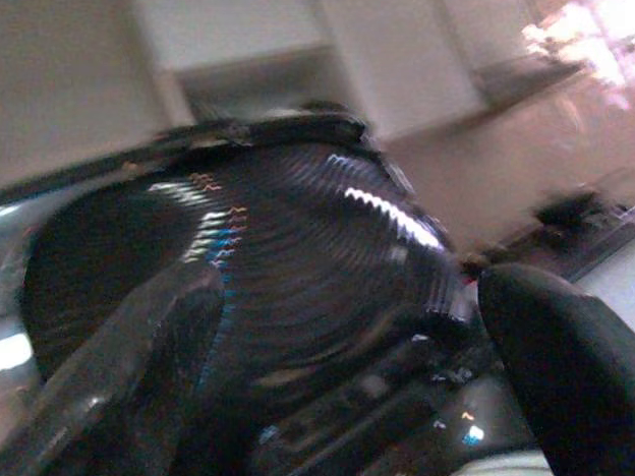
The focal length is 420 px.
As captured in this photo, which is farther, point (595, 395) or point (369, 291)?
point (369, 291)

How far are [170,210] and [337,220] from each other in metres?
0.189

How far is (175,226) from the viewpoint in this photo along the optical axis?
1.447ft

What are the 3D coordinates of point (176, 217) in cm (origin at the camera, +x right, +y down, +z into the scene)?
(-15.2, -2.2, 44.6)

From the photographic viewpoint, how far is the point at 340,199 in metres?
0.507

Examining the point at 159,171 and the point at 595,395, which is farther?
the point at 159,171

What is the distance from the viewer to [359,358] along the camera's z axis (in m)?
0.463

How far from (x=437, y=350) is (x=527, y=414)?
453 mm

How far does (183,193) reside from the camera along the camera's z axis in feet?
1.517

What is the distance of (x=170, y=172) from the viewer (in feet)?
1.548

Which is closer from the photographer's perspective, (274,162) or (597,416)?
(597,416)

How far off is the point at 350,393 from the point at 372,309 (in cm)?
9.6

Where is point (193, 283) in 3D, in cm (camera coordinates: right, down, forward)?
(-2.5, 0.9, 8.3)

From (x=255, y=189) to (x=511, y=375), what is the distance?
417 mm

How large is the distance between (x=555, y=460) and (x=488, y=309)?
0.033 m

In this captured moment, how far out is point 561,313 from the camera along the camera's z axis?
7.4 centimetres

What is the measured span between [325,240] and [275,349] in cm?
13.5

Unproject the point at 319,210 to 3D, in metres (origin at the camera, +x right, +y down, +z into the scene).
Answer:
(0.002, -0.033, 0.492)

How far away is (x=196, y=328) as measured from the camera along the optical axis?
81mm

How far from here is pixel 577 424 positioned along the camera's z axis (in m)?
0.069

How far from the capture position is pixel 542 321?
78 mm
